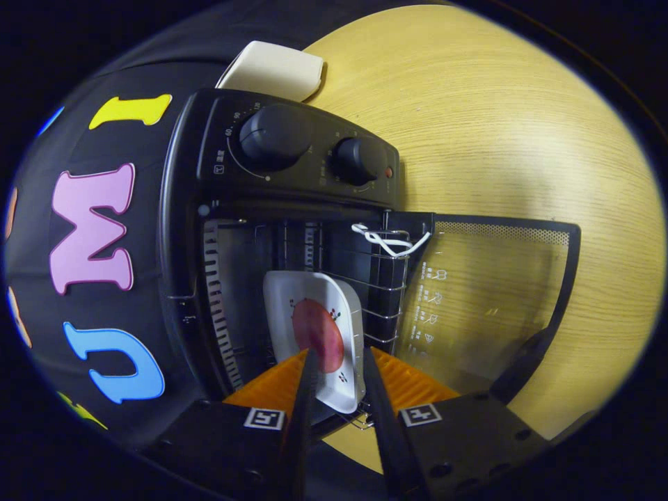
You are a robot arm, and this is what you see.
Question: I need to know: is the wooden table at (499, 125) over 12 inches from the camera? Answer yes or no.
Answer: No

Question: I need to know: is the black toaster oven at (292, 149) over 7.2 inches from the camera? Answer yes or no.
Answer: No

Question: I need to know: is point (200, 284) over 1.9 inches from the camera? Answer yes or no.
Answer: Yes

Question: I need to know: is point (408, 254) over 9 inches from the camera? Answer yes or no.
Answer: No

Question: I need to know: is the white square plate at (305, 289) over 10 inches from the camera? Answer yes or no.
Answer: No

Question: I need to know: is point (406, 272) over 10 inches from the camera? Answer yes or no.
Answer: No

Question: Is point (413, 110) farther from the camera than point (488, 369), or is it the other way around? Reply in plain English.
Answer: Point (413, 110) is further away.

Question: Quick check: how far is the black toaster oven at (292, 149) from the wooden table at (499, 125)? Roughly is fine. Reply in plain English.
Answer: Approximately 7 inches.

